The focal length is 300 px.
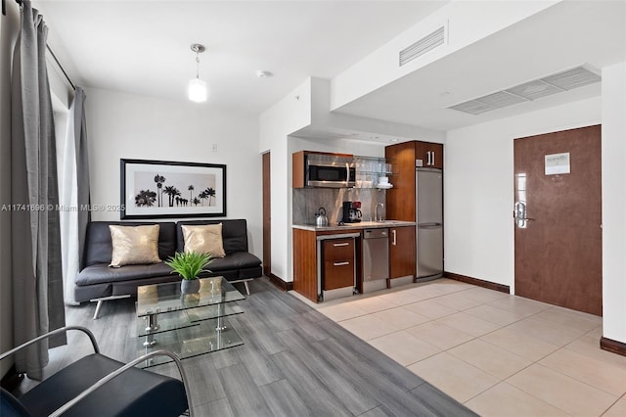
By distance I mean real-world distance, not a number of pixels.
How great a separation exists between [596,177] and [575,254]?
89 cm

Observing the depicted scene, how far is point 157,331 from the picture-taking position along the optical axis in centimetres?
256

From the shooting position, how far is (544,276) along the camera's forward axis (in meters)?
3.79

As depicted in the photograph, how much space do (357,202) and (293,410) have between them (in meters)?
3.43

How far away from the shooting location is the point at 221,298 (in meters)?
2.71

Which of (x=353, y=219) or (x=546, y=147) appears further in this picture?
(x=353, y=219)

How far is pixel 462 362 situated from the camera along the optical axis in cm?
238

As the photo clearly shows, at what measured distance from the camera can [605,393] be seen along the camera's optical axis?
2.00 metres

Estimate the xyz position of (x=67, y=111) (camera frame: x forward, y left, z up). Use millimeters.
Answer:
(3615, 2928, 1163)

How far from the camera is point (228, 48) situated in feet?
9.84

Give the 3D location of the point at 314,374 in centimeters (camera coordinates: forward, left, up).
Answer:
(222, -1, -122)

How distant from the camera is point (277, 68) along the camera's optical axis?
3.45m

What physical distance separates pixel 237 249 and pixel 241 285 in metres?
0.55

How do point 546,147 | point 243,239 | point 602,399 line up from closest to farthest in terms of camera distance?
point 602,399 → point 546,147 → point 243,239

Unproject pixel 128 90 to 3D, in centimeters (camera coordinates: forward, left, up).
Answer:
(416, 253, 162)

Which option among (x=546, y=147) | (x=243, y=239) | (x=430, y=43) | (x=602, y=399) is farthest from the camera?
(x=243, y=239)

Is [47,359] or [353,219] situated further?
[353,219]

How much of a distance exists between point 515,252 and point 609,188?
1712mm

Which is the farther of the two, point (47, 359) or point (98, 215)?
point (98, 215)

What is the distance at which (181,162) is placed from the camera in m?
4.57

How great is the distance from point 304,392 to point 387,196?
3.81 m

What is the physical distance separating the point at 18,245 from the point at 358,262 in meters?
3.42

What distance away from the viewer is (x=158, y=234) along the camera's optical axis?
4.14 meters
